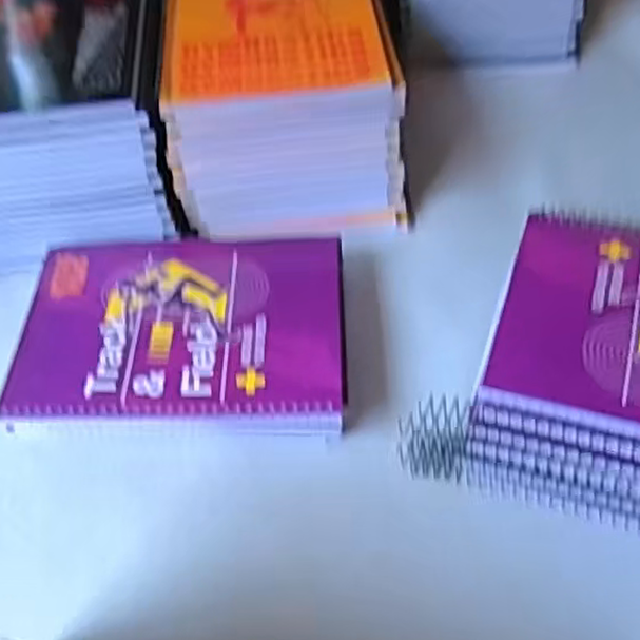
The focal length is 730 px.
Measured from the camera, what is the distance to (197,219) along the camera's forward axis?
1.766ft

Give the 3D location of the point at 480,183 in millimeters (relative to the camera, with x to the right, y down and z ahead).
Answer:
(125, -105, 605)

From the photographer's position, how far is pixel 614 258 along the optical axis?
1.410ft

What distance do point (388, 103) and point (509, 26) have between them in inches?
10.98

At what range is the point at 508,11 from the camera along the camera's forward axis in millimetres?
703

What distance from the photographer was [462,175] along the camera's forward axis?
0.608 metres

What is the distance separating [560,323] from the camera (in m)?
0.401

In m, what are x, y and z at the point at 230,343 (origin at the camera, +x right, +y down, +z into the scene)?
(-0.054, 0.015, 0.435)

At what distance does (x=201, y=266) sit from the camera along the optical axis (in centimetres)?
48.1

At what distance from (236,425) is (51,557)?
4.95 inches

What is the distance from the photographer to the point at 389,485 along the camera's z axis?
40.2cm

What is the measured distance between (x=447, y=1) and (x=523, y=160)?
19.7cm

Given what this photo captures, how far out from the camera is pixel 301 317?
445 mm

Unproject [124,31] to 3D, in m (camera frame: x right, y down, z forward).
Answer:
(-0.142, -0.207, 0.544)

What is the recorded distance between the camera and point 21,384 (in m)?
0.414

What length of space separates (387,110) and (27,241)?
266 mm

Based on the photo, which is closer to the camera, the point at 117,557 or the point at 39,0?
the point at 117,557

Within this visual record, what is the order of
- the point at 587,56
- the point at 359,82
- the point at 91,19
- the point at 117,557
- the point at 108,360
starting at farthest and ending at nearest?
the point at 587,56 → the point at 91,19 → the point at 359,82 → the point at 108,360 → the point at 117,557

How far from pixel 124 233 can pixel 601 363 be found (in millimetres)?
327

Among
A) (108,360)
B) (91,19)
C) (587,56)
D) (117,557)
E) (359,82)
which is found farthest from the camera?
(587,56)

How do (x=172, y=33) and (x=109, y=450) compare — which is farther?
(x=172, y=33)

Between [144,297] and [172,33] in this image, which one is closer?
[144,297]

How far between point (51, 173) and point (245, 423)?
229mm
